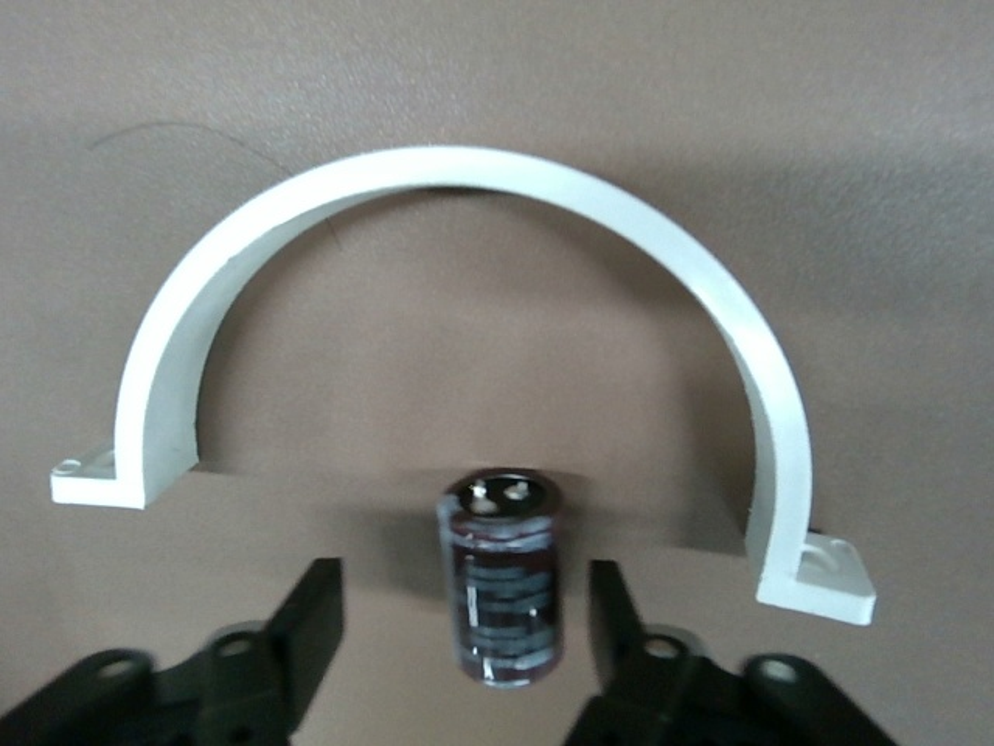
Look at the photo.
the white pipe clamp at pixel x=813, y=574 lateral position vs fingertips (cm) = right: 8
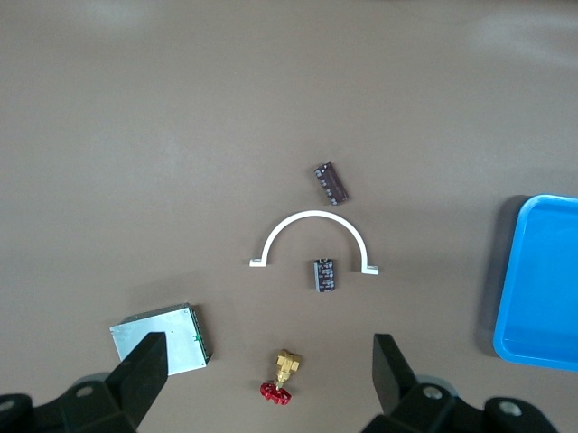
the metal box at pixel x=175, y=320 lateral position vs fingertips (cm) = left: 17
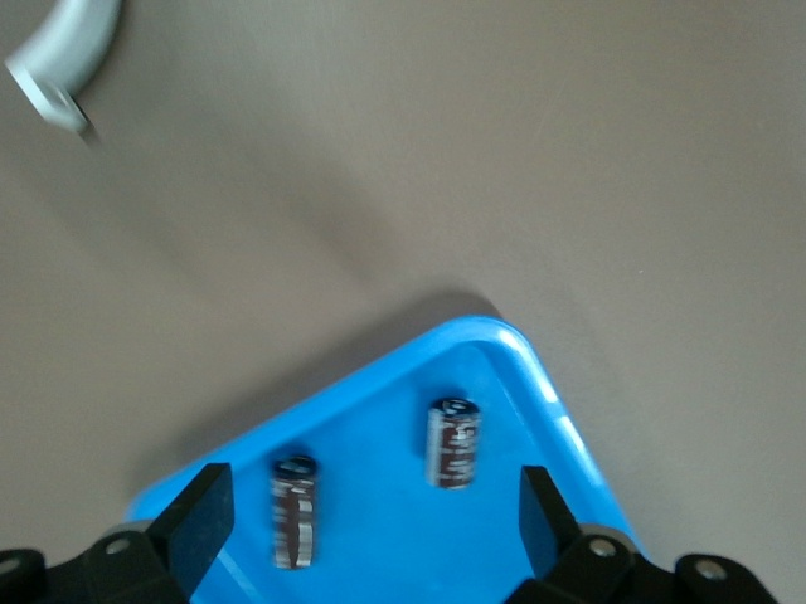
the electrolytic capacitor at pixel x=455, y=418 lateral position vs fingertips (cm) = right: 4
